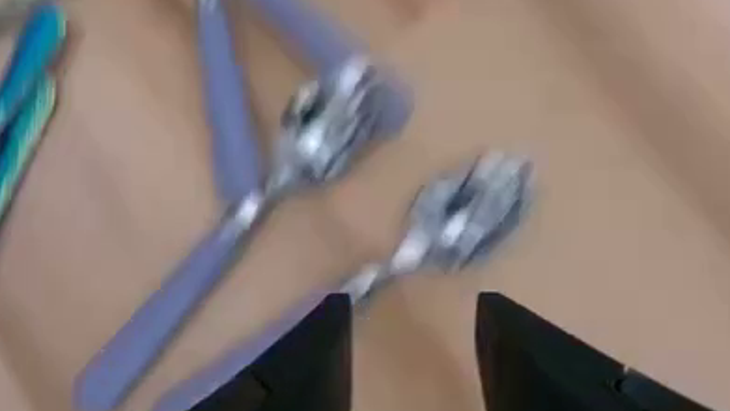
jaw alignment to the silver spoons seen at 316,124 ... 3.0 centimetres to the left, 0.5 centimetres up
